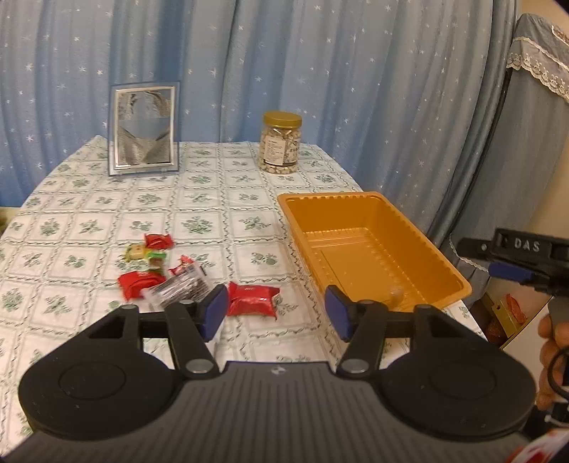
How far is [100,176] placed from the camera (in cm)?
52.9

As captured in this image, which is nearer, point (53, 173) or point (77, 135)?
point (53, 173)

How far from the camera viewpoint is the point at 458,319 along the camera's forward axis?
32.2 centimetres

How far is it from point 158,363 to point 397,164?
1247mm

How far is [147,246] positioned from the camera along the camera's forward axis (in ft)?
1.184

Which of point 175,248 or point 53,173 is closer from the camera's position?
point 175,248

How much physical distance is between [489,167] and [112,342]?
1.392 m

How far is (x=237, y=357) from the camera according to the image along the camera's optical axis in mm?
261

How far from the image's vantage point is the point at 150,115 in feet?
1.694

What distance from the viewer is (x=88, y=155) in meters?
0.608

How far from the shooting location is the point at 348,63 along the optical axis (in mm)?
808

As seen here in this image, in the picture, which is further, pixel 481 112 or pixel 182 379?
pixel 481 112

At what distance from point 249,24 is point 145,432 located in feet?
2.843

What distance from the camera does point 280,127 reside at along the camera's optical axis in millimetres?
589

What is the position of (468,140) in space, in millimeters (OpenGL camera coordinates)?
(945, 420, -1018)

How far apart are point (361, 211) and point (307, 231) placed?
0.366 feet

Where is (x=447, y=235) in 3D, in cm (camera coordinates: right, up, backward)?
(94.3, -5.8, -126.1)

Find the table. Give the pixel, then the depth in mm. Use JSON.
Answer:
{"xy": [221, 199], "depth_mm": 510}
